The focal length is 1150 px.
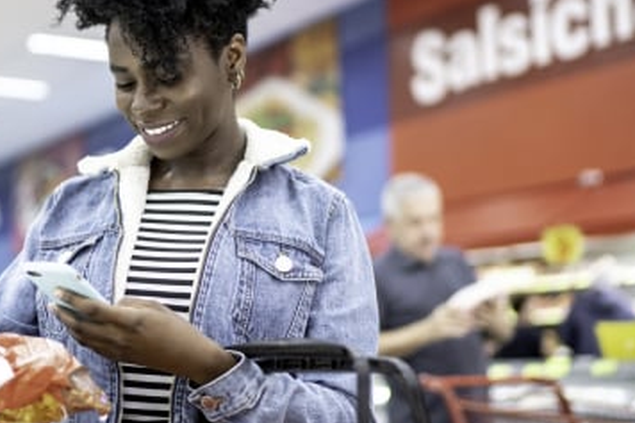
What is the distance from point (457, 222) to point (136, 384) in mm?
7468

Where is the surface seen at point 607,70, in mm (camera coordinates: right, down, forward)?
(1891, -924, 7671)

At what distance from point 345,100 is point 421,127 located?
107cm

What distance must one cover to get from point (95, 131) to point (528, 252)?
7.26 metres

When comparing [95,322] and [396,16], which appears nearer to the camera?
[95,322]

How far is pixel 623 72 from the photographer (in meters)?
7.56

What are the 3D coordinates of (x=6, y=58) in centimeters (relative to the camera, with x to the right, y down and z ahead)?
(-310, -153, 1126)

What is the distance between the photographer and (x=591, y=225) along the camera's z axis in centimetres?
773

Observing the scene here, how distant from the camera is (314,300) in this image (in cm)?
150

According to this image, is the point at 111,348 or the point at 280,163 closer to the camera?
the point at 111,348

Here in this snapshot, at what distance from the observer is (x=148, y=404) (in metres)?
1.47

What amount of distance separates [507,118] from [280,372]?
7255 mm

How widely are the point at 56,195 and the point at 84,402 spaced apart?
0.50 m

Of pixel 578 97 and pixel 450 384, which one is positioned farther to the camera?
pixel 578 97

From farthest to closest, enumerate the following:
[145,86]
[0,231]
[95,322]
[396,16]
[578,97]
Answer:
[0,231]
[396,16]
[578,97]
[145,86]
[95,322]

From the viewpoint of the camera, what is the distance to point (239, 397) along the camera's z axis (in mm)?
1286

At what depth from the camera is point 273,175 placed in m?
1.59

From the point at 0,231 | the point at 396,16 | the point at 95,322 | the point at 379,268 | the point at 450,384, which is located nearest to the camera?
the point at 95,322

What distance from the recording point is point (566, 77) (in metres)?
7.97

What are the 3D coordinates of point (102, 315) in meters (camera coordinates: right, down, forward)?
(-0.22, 0.11, 1.16)

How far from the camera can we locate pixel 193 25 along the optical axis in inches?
57.3

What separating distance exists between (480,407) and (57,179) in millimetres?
12583

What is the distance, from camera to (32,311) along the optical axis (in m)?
1.56
